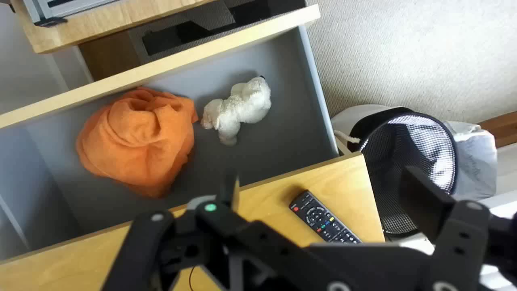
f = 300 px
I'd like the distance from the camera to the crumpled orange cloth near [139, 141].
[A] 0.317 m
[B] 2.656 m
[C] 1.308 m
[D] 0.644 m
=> [D] 0.644 m
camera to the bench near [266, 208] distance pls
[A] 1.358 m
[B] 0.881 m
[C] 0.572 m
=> [C] 0.572 m
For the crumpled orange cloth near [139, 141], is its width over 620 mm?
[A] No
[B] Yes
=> [A] No
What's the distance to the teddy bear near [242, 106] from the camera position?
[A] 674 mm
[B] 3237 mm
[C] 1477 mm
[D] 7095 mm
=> [A] 674 mm
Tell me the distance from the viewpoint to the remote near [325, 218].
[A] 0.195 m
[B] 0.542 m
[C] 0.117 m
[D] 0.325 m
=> [B] 0.542 m
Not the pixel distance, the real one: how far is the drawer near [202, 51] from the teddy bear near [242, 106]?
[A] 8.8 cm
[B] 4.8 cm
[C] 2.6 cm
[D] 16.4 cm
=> [D] 16.4 cm
